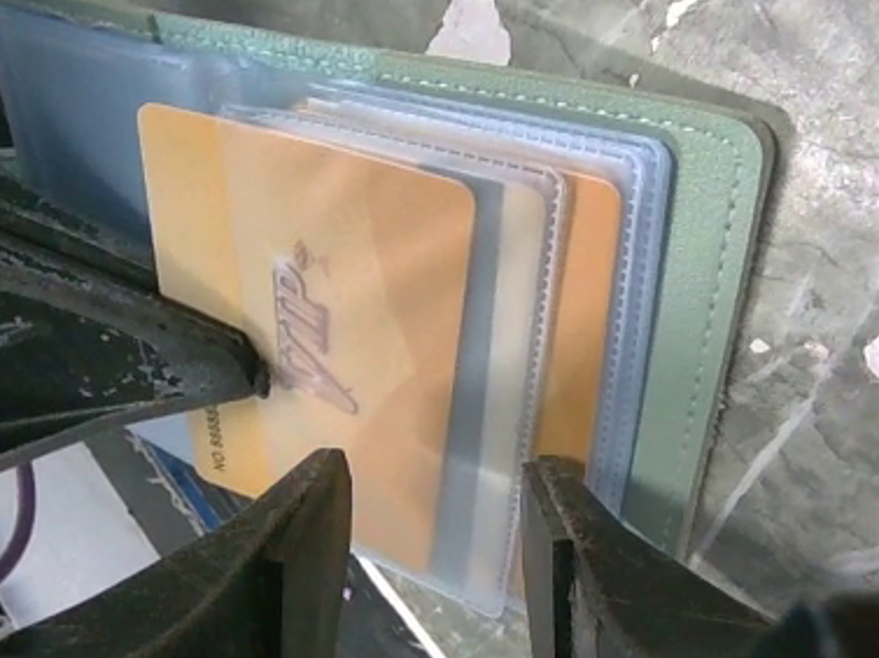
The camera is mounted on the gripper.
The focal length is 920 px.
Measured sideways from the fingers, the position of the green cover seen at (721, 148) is 1.3 inches to the right.
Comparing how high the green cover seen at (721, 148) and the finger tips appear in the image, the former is higher.
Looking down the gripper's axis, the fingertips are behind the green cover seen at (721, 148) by 0.4 inches.
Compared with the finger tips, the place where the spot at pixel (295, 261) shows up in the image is higher.
